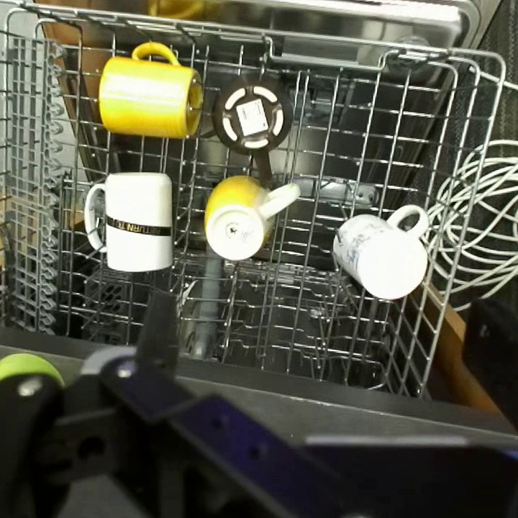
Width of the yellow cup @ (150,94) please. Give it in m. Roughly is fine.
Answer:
0.12 m.
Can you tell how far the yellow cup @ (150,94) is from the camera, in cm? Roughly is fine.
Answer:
59 cm.
